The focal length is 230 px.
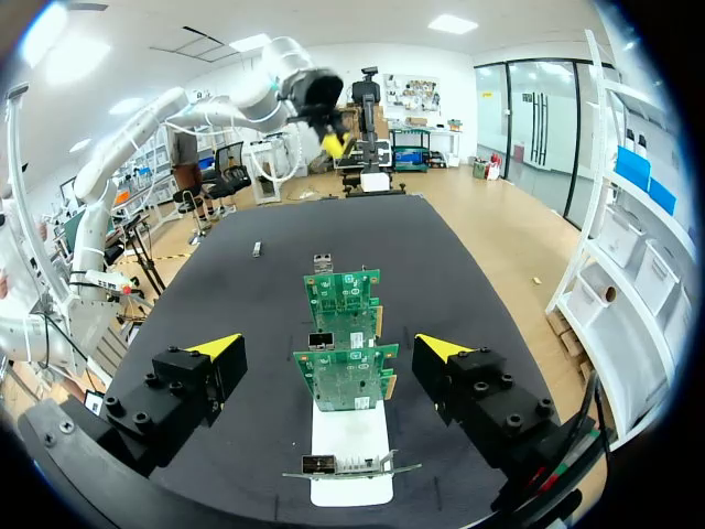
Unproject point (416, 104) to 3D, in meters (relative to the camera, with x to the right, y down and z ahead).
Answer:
(1.352, -2.674, 3.240)

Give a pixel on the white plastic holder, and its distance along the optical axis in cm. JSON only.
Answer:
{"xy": [349, 443], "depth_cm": 18.5}

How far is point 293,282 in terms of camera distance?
1.382ft

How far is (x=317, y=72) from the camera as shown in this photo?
0.305 metres

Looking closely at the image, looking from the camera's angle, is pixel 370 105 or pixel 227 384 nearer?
pixel 227 384

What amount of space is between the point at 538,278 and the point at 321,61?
4067mm

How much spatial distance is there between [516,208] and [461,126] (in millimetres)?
2160

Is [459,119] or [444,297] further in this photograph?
[459,119]

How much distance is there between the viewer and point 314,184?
3078mm

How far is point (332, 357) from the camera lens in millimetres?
132

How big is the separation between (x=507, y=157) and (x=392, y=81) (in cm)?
236.9

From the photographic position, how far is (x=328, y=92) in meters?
0.318

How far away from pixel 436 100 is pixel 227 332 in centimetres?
449.7

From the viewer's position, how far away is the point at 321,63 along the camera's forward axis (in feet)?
9.128

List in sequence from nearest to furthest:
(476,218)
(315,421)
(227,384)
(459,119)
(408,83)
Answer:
1. (227,384)
2. (315,421)
3. (476,218)
4. (408,83)
5. (459,119)

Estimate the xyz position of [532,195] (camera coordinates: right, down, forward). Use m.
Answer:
(2.935, -0.947, 2.528)

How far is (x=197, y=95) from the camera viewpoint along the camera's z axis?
285.4 centimetres

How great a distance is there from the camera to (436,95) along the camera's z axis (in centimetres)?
311.4
